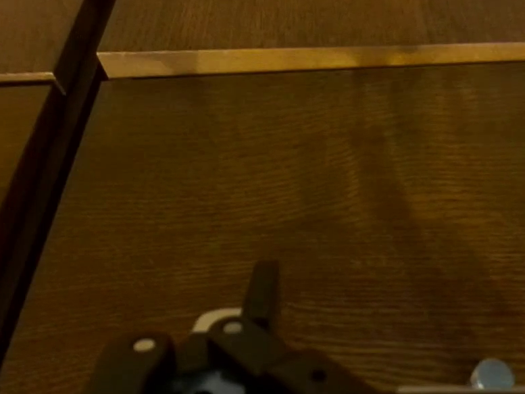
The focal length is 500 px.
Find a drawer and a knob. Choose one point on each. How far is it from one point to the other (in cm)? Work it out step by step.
Drawer: at (351, 178), depth ~ 22.2 cm
Knob: at (493, 374), depth ~ 16.2 cm
Difference in the image plane ~ 8.1 cm
Depth difference = 22.2 - 16.2 = 6.0 cm
Straight-line distance = sqrt(difference in the image plane**2 + depth difference**2) = sqrt(8.1**2 + 6.0**2) = 10.1 cm
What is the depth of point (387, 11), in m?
0.27
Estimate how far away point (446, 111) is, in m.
0.24
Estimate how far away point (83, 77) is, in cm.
28.0
